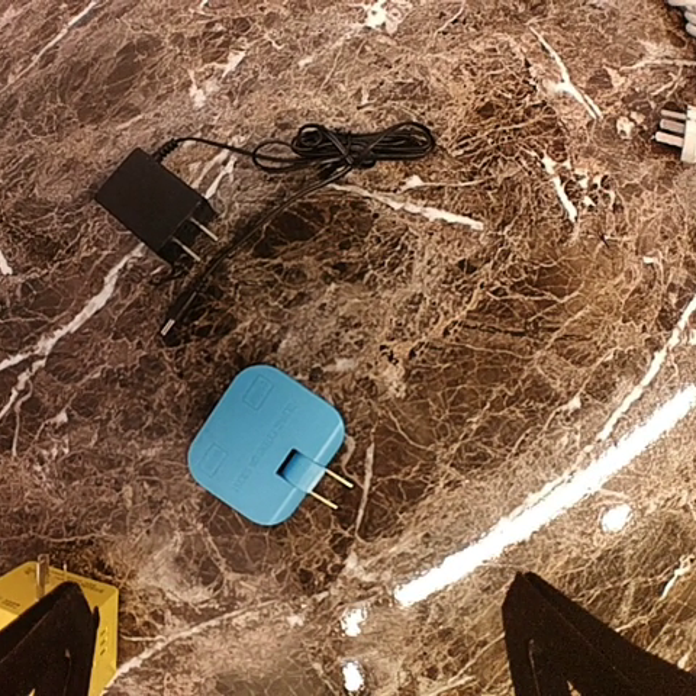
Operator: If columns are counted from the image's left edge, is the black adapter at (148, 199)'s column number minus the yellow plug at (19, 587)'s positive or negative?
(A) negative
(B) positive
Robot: (B) positive
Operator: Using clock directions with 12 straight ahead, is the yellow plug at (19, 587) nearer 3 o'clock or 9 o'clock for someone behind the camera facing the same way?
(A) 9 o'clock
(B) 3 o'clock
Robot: (A) 9 o'clock
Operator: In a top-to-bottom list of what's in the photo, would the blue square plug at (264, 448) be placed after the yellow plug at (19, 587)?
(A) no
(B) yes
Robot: (A) no
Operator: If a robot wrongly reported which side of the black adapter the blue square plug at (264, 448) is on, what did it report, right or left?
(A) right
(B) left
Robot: (B) left
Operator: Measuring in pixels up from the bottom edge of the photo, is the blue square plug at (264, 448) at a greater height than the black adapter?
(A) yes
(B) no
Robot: (B) no
